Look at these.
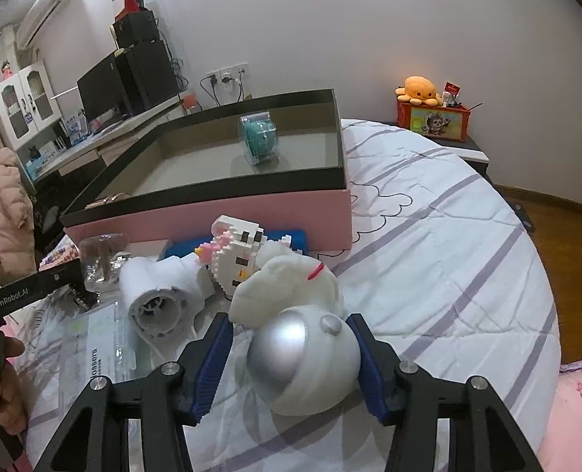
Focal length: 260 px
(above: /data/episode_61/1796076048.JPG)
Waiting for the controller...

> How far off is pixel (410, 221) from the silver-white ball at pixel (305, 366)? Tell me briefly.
Around 5.5 inches.
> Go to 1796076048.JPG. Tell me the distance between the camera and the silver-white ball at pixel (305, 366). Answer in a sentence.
It's about 3.0 inches away.
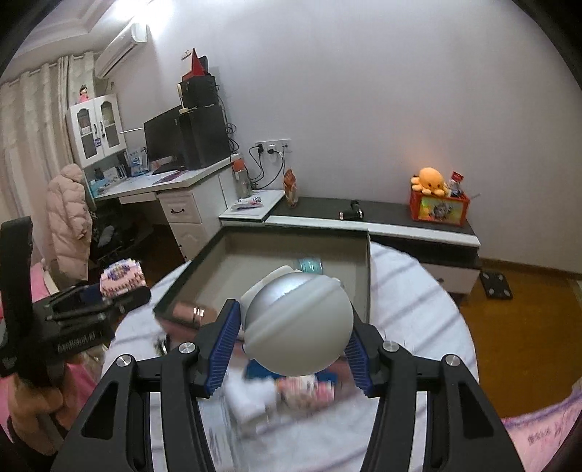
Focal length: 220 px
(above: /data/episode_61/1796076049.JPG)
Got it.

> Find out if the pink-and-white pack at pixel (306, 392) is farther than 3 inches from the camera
Yes.
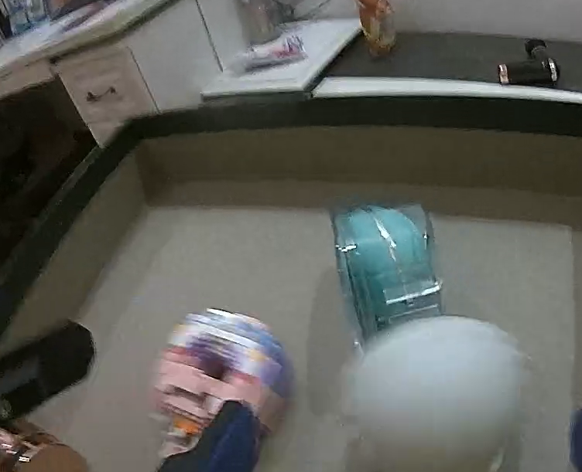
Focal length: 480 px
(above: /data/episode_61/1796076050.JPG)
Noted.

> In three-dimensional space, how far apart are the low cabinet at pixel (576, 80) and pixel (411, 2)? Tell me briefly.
Estimated: 19.4 inches.
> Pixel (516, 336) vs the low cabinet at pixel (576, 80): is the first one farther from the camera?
No.
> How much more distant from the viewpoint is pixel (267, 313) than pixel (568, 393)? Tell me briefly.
Something like 2.8 inches.
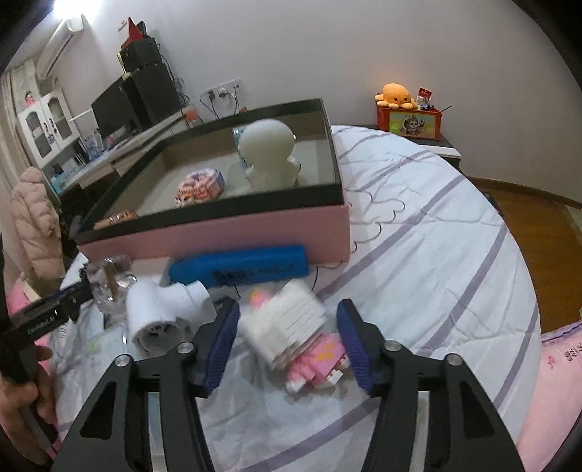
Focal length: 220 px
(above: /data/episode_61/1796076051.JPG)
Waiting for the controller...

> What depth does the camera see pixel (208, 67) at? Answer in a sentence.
I'd estimate 37.0 inches.
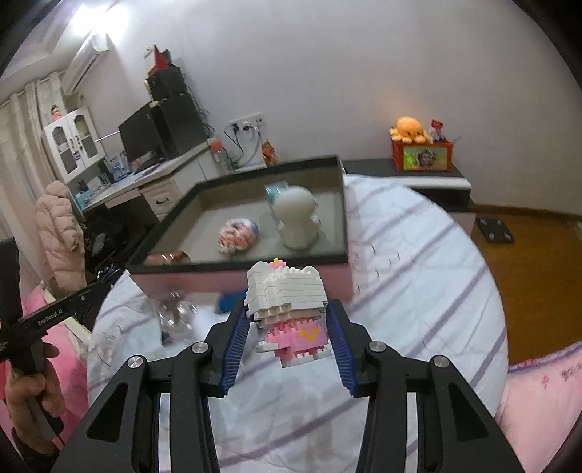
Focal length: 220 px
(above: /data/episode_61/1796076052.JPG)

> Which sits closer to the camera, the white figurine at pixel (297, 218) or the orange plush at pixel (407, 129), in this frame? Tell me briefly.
Should be the white figurine.
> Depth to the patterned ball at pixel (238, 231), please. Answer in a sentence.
The camera is 11.4 inches from the patterned ball at pixel (238, 231).
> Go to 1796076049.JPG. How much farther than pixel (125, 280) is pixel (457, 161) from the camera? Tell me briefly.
About 30.8 inches further away.
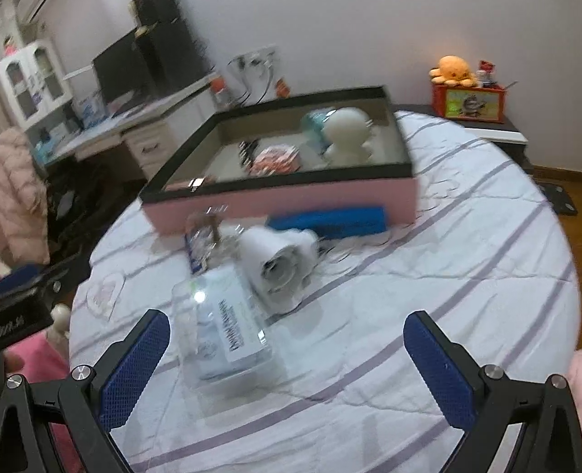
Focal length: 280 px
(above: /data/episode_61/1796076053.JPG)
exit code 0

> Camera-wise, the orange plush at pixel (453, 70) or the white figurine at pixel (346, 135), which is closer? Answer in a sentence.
I'd say the white figurine.
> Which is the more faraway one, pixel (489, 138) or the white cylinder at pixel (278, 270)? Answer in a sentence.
The more distant is pixel (489, 138).
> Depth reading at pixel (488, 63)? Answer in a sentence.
I'd say 34.6 inches.
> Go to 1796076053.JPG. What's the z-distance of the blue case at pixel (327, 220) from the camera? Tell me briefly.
About 9.2 inches.
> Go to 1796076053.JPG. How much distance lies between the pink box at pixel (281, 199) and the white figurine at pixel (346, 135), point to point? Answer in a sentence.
I get 3.8 inches.
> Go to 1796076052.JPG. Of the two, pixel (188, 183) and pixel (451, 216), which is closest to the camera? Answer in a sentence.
Pixel (451, 216) is closer to the camera.
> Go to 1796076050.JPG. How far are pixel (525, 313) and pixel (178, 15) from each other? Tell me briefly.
Roughly 43.6 inches in a straight line.
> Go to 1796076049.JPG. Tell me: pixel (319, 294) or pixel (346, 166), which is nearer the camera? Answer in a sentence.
The nearer one is pixel (319, 294).
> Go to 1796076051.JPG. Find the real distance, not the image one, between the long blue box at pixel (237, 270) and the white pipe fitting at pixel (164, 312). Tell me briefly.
Roughly 2.2 inches in a straight line.
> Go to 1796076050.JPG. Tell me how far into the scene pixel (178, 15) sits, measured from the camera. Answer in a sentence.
Its depth is about 41.3 inches.
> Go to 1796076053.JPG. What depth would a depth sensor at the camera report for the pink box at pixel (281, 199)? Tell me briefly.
9.5 inches or so.
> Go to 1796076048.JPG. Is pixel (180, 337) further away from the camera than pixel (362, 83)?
No.
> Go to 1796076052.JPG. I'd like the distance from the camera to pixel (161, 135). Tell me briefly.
41.7 inches.
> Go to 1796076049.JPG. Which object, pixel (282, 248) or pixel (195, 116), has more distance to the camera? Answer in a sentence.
My answer is pixel (195, 116).
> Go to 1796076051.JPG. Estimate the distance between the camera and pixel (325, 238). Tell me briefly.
5.2 inches or so.
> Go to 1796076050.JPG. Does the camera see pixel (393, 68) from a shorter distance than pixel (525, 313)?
No.
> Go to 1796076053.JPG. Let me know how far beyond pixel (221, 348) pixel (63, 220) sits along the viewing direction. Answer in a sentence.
Pixel (63, 220) is farther by 50.4 inches.
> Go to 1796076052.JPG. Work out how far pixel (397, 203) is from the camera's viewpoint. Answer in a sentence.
I'd estimate 11.4 inches.
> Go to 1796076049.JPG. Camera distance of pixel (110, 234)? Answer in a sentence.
The depth is 57.9 inches.
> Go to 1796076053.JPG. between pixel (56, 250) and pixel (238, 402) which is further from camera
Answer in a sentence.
Pixel (56, 250), it's more distant.
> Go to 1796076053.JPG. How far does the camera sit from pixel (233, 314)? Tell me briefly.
6.7 inches, roughly.
